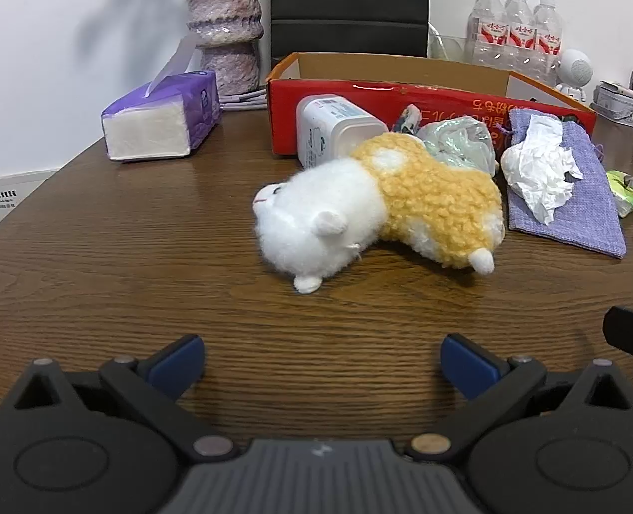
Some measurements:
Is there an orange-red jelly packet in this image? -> No
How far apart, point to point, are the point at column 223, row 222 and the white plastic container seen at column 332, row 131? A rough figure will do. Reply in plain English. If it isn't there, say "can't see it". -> Straight-line distance, the point at column 223, row 222 to the white plastic container seen at column 332, row 131: 0.10 metres.
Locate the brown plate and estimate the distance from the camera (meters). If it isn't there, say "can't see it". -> can't see it
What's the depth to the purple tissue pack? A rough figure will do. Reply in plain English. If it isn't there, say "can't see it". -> From where the picture was taken, the purple tissue pack is about 0.33 metres away.
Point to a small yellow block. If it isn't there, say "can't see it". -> can't see it
